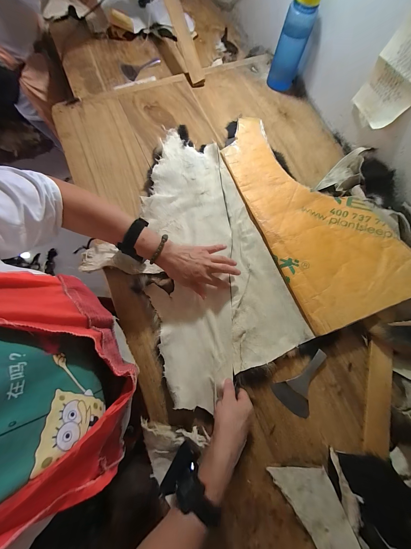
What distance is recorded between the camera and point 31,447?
0.19m

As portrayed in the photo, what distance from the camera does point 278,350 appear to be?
0.45 metres

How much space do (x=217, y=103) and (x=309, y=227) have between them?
0.51m

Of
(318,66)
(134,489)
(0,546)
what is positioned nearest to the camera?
(0,546)

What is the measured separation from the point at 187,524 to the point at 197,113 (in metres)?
0.91

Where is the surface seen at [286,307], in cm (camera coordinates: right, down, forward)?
(18.9, 7.7, 48.3)

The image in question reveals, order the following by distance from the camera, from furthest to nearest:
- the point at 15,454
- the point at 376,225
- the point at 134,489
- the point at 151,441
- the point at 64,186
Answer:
the point at 134,489 → the point at 376,225 → the point at 151,441 → the point at 64,186 → the point at 15,454

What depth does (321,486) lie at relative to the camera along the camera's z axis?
390mm

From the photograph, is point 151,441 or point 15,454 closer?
point 15,454

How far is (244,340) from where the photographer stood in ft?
1.49

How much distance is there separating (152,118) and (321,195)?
1.801 ft

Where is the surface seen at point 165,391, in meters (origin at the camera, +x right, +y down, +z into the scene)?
(-0.084, 0.240, 0.431)

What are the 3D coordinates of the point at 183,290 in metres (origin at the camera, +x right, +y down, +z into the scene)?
(-0.051, 0.038, 0.482)

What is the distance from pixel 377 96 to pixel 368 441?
785mm

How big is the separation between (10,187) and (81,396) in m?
0.28

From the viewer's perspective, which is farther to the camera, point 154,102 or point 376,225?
point 154,102

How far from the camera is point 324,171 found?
61.0 centimetres

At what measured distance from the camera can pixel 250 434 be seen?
0.41m

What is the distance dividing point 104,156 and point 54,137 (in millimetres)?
698

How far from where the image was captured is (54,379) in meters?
0.23

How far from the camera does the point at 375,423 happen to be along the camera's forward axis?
42.3 cm

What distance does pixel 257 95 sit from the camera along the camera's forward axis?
685mm

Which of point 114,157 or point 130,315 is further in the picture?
point 114,157
